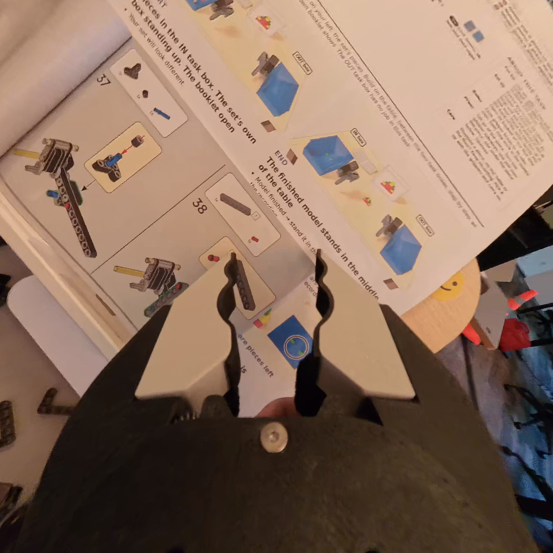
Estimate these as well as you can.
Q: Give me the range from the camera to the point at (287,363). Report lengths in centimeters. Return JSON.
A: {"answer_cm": 16}
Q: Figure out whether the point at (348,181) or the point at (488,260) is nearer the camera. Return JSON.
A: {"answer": "point at (348,181)"}
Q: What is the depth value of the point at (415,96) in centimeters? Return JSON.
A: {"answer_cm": 16}
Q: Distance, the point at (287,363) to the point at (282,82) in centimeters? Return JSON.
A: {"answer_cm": 19}
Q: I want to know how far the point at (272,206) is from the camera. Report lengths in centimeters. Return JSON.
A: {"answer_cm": 15}
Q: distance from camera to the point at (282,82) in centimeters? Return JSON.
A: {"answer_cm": 15}
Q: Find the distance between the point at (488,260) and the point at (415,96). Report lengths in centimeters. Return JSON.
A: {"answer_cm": 88}
